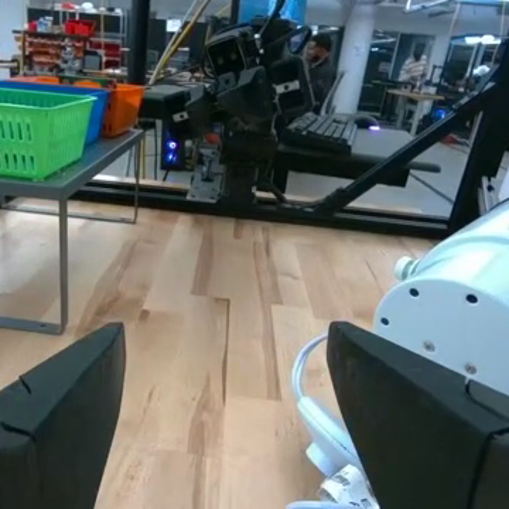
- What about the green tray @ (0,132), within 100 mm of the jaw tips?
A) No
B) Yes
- A
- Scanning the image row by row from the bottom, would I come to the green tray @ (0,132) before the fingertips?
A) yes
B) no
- B
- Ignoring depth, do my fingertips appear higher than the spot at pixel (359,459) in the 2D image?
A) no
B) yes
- B
